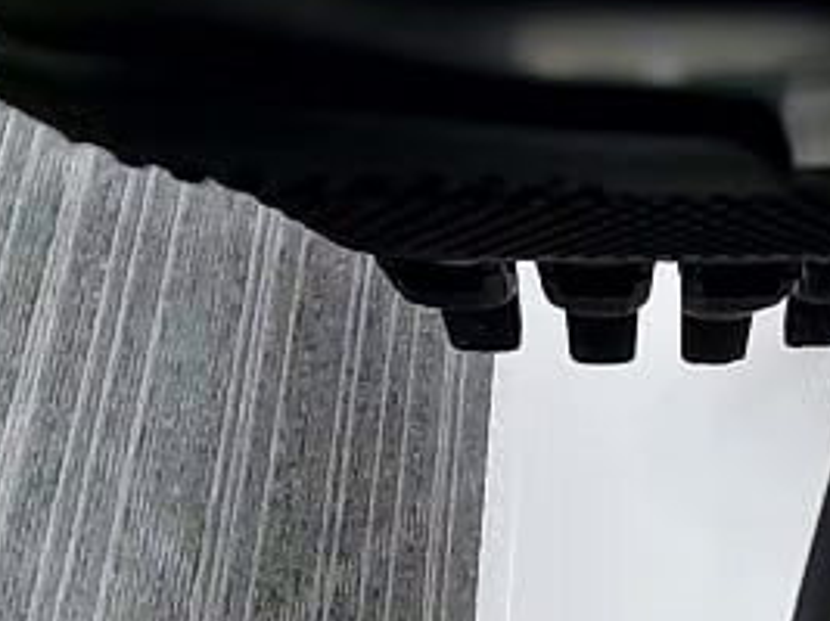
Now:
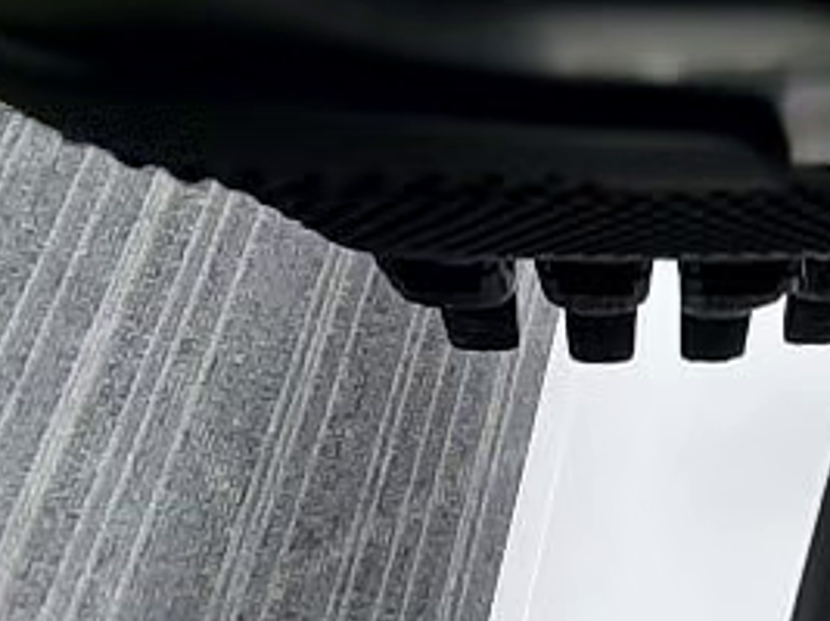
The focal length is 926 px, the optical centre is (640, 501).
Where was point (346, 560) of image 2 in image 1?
[314, 614]
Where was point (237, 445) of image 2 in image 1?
[181, 514]
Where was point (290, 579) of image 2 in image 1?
out of view
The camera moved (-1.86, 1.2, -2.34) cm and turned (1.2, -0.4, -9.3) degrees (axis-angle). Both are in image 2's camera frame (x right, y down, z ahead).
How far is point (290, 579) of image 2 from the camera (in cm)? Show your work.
Same point in image 1: out of view, so can't triangulate
Estimated depth ≈ 61.6 cm
